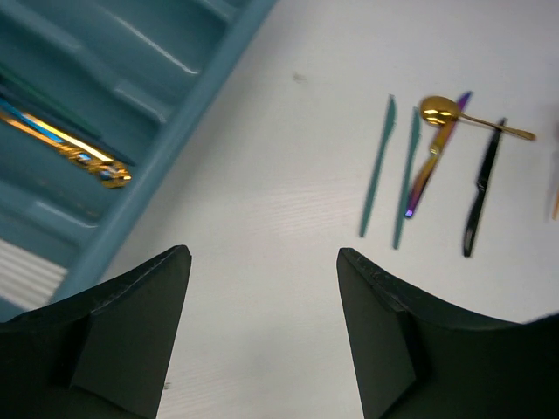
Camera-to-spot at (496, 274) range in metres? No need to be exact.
0.45
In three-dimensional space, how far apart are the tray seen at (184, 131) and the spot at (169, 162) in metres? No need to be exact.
0.03
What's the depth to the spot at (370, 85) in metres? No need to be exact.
0.42
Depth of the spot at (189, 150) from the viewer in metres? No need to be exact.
0.35
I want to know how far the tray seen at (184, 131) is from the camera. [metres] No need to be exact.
0.26
